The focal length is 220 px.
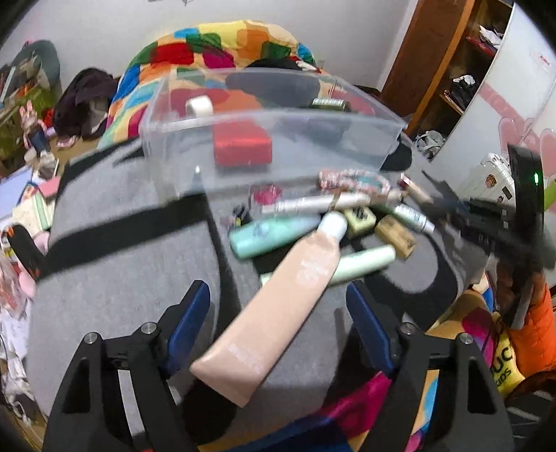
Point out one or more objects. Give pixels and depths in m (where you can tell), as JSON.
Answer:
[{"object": "white tape roll", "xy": [201, 105], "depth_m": 0.228}, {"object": "red box", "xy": [242, 148], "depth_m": 0.168}, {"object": "green bottle", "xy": [328, 103], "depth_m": 0.253}, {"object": "large peach tube", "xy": [285, 303], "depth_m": 0.115}, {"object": "mint tube", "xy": [271, 235], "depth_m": 0.155}, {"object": "clear plastic bin", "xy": [170, 137]}]

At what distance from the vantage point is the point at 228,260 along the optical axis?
0.499ft

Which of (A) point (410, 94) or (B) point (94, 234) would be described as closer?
(B) point (94, 234)

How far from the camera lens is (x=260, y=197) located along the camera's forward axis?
189 mm

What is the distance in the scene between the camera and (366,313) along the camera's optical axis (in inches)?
3.31

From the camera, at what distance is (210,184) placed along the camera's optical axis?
0.187 m

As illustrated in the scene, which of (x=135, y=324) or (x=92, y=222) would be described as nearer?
(x=135, y=324)

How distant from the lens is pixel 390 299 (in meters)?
0.146

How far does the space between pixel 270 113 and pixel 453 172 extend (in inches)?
57.85

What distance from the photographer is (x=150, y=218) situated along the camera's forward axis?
16.2cm

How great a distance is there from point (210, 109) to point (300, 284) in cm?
22.9

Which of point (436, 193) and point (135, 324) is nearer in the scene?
point (135, 324)

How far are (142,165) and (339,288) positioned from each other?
0.713 ft

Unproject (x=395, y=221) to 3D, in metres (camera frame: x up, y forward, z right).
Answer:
(0.004, 0.183, 0.108)

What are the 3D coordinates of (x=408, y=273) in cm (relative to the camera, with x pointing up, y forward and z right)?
(-4.0, 16.3, 11.2)

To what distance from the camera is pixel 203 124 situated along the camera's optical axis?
0.448 ft

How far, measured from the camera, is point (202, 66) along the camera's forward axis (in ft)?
1.889

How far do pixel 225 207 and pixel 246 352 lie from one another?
0.395 feet
